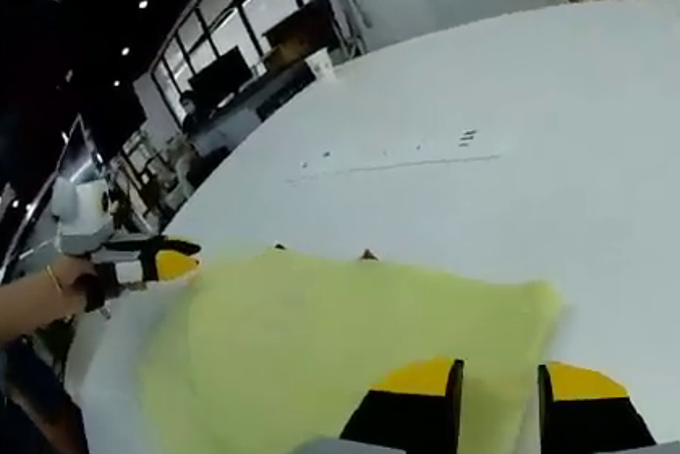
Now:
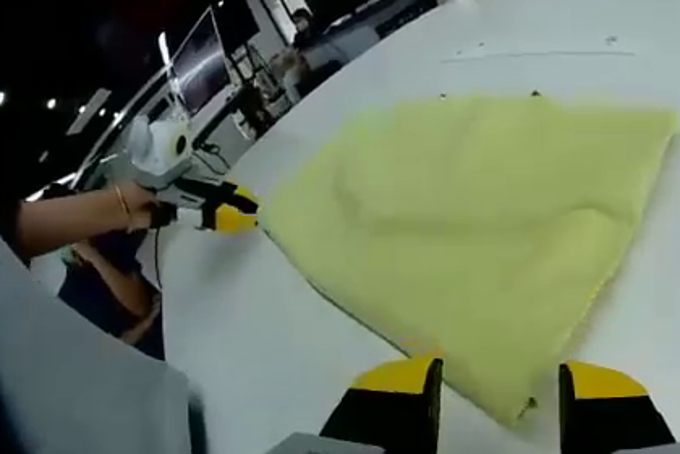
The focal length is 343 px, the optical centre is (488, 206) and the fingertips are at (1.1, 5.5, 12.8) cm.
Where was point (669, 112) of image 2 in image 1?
[543, 281]
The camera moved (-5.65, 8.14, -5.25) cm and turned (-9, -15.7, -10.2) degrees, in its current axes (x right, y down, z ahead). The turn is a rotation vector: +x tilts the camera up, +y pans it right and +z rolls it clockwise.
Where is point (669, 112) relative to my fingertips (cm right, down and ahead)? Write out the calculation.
Same point in image 1: (543, 281)
Lens distortion: too large to triangulate
Depth ≈ 20.3 cm
Right of the camera ≈ 12.2 cm
Down from the camera ≈ -6.4 cm
Offset = (right, down, depth) − fingertips = (12.2, -6.4, 20.3) − (1.1, 5.5, 12.8) = (11.1, -11.9, 7.5) cm
Is that point where the fingertips would close? no
